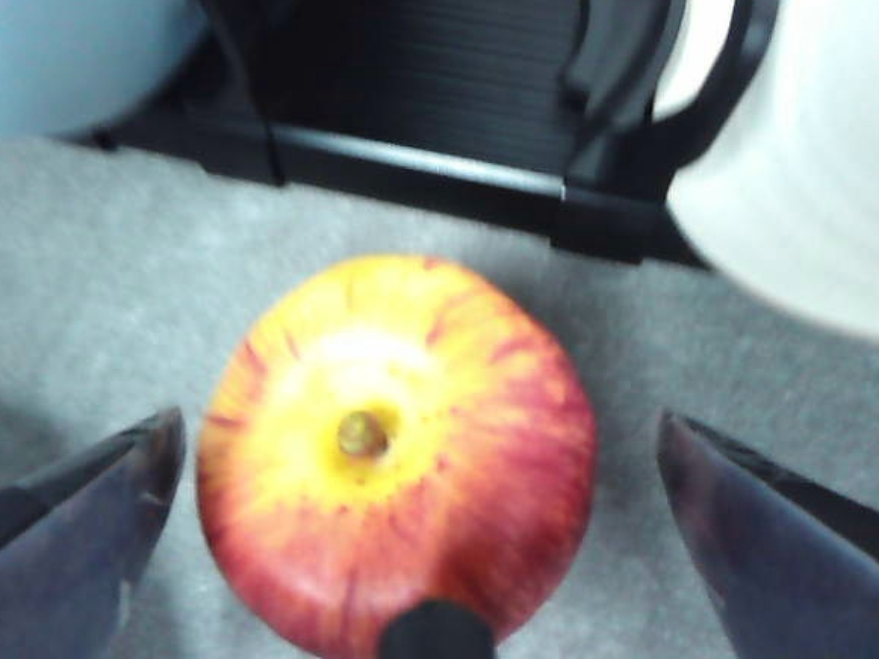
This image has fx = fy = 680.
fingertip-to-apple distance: 1.1 in
